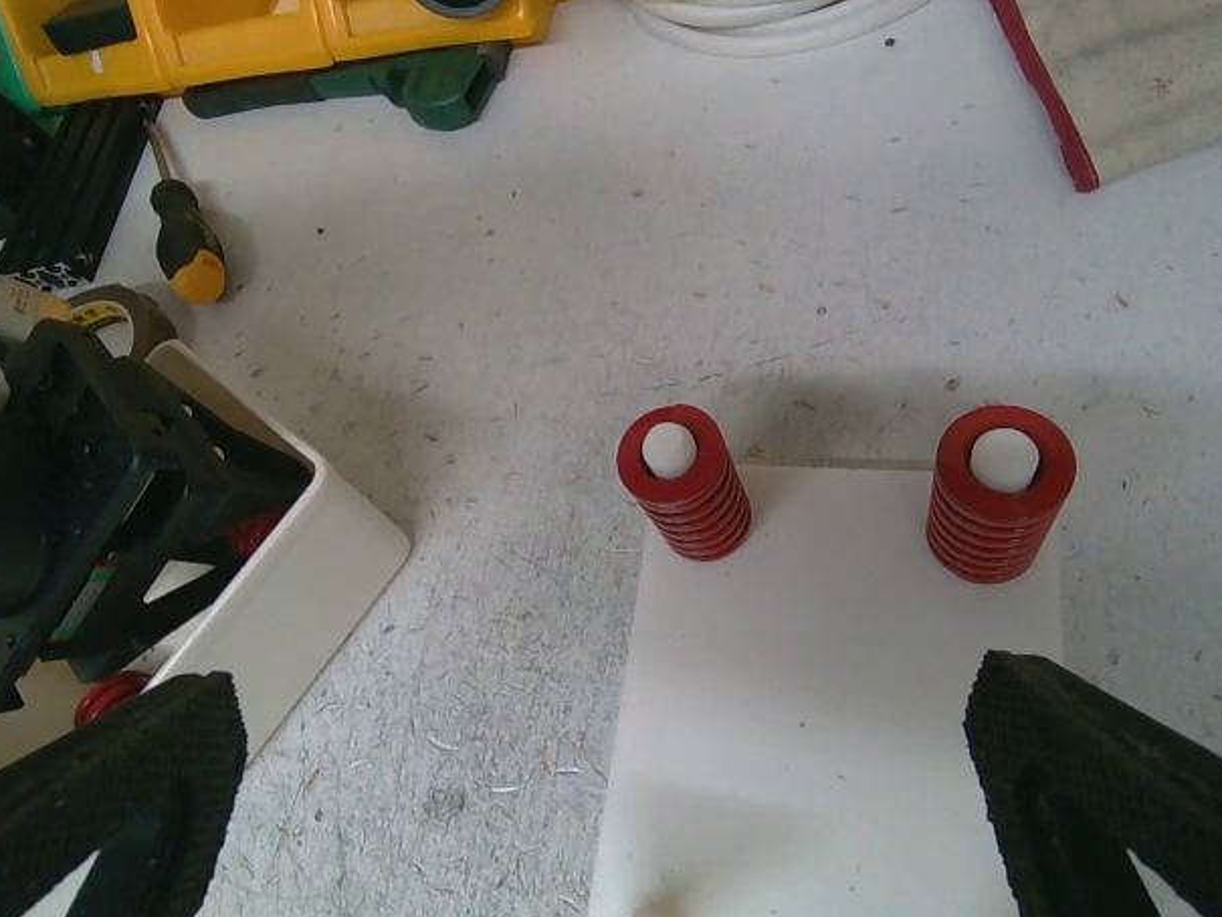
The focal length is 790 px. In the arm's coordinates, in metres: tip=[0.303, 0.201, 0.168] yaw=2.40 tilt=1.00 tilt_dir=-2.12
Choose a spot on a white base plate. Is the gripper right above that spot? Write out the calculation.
White base plate: at (792, 770)
Where the gripper would land: (746, 795)
Gap right in the picture ~ 0.013 m
Gap up in the picture ~ 0.007 m
Picture right, in the arm's axes = (cos(yaw), sin(yaw)) = (cos(2.40), sin(2.40)) = (-0.737, 0.675)
Picture up, in the arm's axes = (-sin(yaw), cos(yaw)) = (-0.675, -0.737)
Move = gap right * picture right + gap up * picture up = 0.013 * (-0.737, 0.675) + 0.007 * (-0.675, -0.737) = (-0.014, 0.004) m
Goal = tip + move = (0.303, 0.201) + (-0.014, 0.004) = (0.289, 0.205) m
Distance to move = sqrt((-0.014)**2 + 0.004**2) = 0.015 m
Lined up (within 0.02 m)? 0.015 < 0.02, so yes
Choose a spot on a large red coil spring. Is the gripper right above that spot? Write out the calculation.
Large red coil spring: at (701, 516)
Where the gripper would land: (746, 795)
Gap right in the picture ~ -0.002 m
Gap up in the picture ~ 0.069 m
Picture right, in the arm's axes = (cos(yaw), sin(yaw)) = (cos(2.40), sin(2.40)) = (-0.737, 0.675)
Picture up, in the arm's axes = (-sin(yaw), cos(yaw)) = (-0.675, -0.737)
Move = gap right * picture right + gap up * picture up = -0.002 * (-0.737, 0.675) + 0.069 * (-0.675, -0.737) = (-0.045, -0.052) m
Goal = tip + move = (0.303, 0.201) + (-0.045, -0.052) = (0.258, 0.149) m
Distance to move = sqrt((-0.045)**2 + (-0.052)**2) = 0.069 m
Lined up (within 0.02 m)? 0.069 >= 0.02, so no
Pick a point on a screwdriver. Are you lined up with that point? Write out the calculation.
Screwdriver: at (190, 253)
Where the gripper would land: (746, 795)
Gap right in the picture ~ -0.250 m
Gap up in the picture ~ 0.249 m
Picture right, in the arm's axes = (cos(yaw), sin(yaw)) = (cos(2.40), sin(2.40)) = (-0.737, 0.675)
Picture up, in the arm's axes = (-sin(yaw), cos(yaw)) = (-0.675, -0.737)
Move = gap right * picture right + gap up * picture up = -0.250 * (-0.737, 0.675) + 0.249 * (-0.675, -0.737) = (0.016, -0.352) m
Goal = tip + move = (0.303, 0.201) + (0.016, -0.352) = (0.319, -0.151) m
Distance to move = sqrt(0.016**2 + (-0.352)**2) = 0.352 m
Lined up (within 0.02 m)? 0.352 >= 0.02, so no
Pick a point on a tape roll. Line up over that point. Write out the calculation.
Tape roll: at (110, 306)
Where the gripper would land: (746, 795)
Gap right in the picture ~ -0.308 m
Gap up in the picture ~ 0.237 m
Picture right, in the arm's axes = (cos(yaw), sin(yaw)) = (cos(2.40), sin(2.40)) = (-0.737, 0.675)
Picture up, in the arm's axes = (-sin(yaw), cos(yaw)) = (-0.675, -0.737)
Move = gap right * picture right + gap up * picture up = -0.308 * (-0.737, 0.675) + 0.237 * (-0.675, -0.737) = (0.067, -0.383) m
Goal = tip + move = (0.303, 0.201) + (0.067, -0.383) = (0.370, -0.182) m
Distance to move = sqrt(0.067**2 + (-0.383)**2) = 0.389 m
Lined up to begin with (within 0.02 m)? 0.389 >= 0.02, so no
